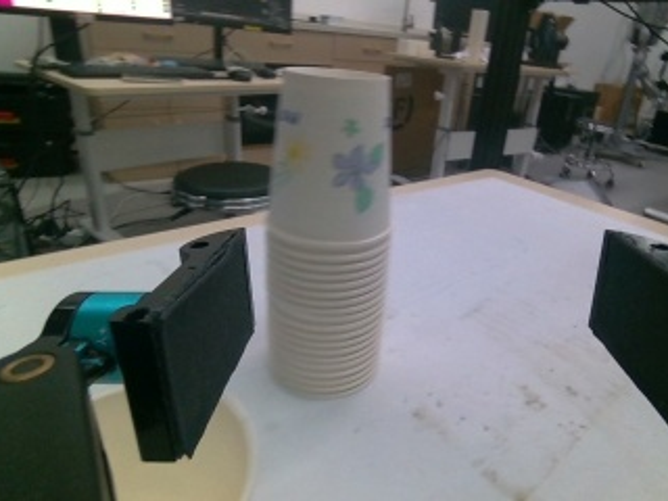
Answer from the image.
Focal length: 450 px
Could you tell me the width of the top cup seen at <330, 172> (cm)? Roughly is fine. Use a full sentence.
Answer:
Measured across, the top cup seen at <330, 172> comes to 6 cm.
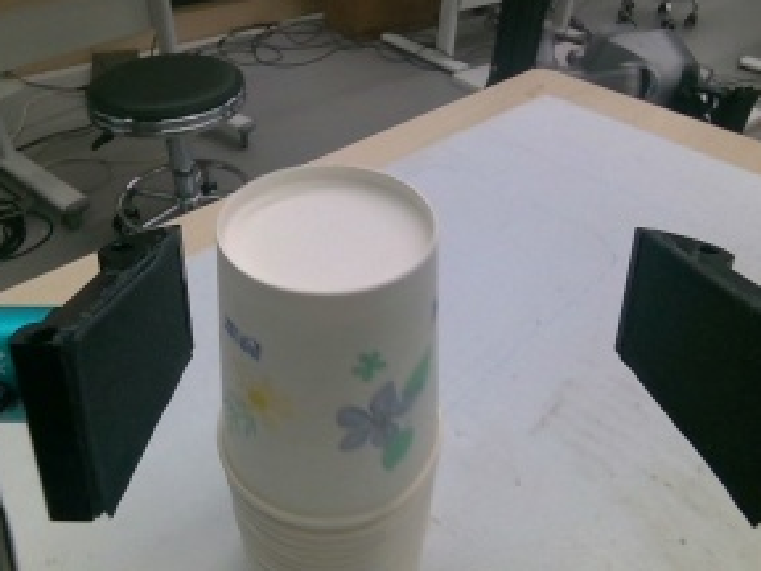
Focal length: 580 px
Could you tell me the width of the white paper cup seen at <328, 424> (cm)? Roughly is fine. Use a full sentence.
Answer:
Measured across, the white paper cup seen at <328, 424> comes to 5 cm.
